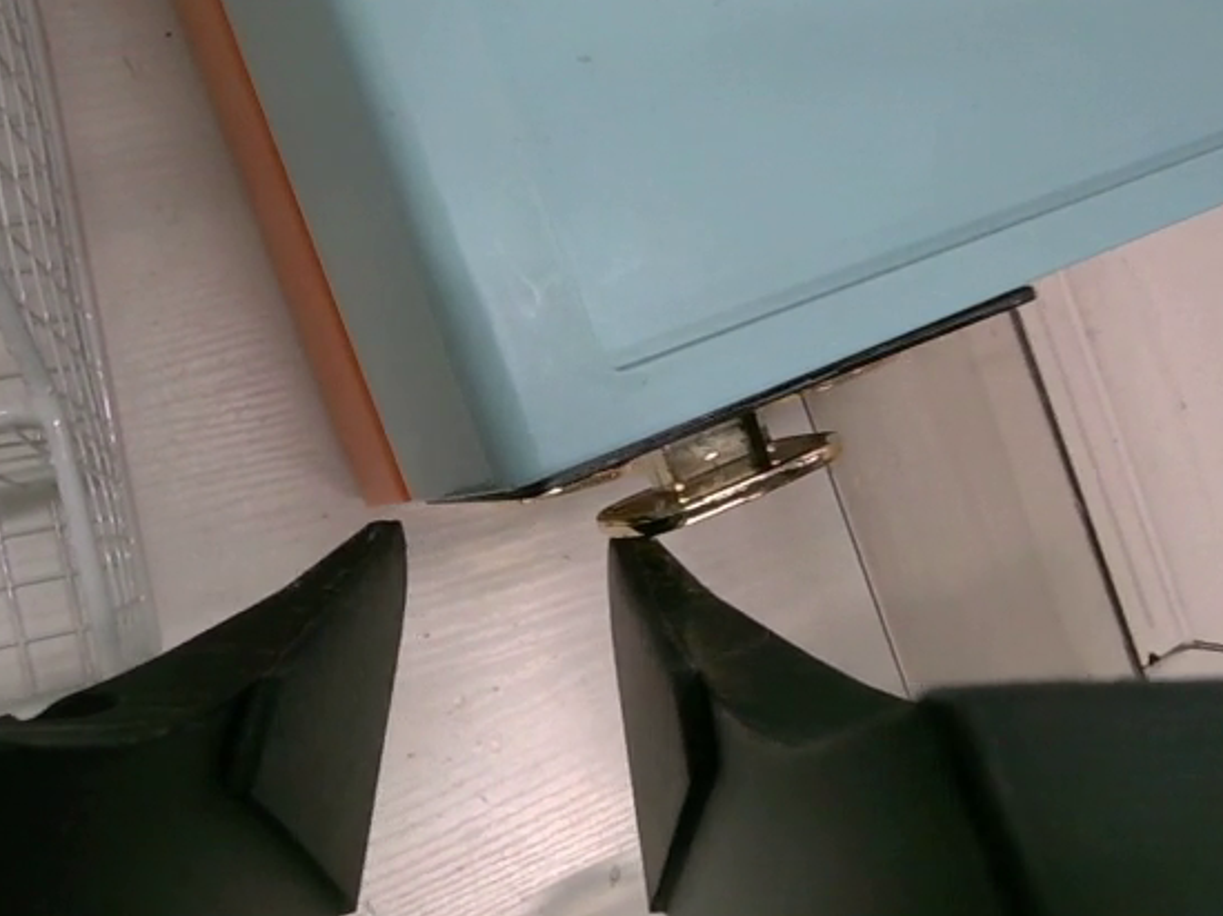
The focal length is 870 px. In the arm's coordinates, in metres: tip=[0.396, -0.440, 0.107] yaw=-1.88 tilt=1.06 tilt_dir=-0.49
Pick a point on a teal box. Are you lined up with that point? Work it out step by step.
Teal box: at (772, 121)
Spot straight below the gripper: (412, 551)
Gap right in the picture ≈ 0.020 m
Gap up in the picture ≈ 0.050 m
Picture right, in the arm's axes = (cos(yaw), sin(yaw)) = (cos(-1.88), sin(-1.88)) = (-0.304, -0.953)
Picture up, in the arm's axes = (-sin(yaw), cos(yaw)) = (0.953, -0.304)
Move = gap right × picture right + gap up × picture up = 0.020 × (-0.304, -0.953) + 0.050 × (0.953, -0.304) = (0.042, -0.034) m
Target = tip + move = (0.396, -0.440) + (0.042, -0.034) = (0.438, -0.474) m
Length of the move = √(0.042² + (-0.034)²) = 0.054 m
Lined up (within 0.02 m)? 0.054 ≥ 0.02, so no
